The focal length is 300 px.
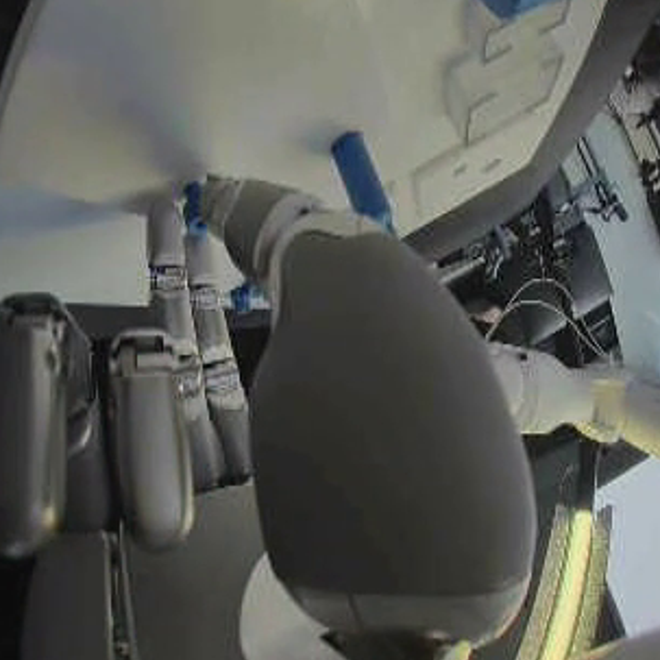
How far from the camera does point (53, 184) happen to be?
2.61 inches

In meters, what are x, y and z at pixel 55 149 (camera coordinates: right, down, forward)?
(-0.084, -0.046, 0.057)

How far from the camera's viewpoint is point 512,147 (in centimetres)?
23.9

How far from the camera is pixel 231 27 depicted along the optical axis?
0.196 feet

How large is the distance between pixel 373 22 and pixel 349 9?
17 mm

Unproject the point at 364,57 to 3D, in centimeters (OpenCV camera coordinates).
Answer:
(1.7, -8.2, 9.3)

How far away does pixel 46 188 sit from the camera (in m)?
0.066

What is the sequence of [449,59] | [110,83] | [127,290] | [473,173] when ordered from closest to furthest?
[110,83] → [449,59] → [127,290] → [473,173]

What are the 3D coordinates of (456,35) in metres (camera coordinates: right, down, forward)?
(0.062, -0.102, 0.101)

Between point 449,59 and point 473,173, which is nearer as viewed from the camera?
point 449,59

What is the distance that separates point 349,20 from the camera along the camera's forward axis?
0.248 feet

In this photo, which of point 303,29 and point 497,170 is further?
point 497,170

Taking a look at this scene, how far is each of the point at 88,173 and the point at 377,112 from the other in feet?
0.421

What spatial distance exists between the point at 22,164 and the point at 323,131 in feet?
0.396

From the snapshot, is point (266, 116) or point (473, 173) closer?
point (266, 116)

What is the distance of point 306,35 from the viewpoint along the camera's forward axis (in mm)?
74

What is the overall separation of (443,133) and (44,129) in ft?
0.688

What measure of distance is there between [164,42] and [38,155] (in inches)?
2.03

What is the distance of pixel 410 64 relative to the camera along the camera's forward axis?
0.358 ft

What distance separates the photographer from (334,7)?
0.226 feet

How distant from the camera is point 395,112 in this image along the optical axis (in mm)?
135

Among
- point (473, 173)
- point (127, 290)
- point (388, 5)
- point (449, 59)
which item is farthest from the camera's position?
point (473, 173)

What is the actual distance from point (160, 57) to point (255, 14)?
28 millimetres
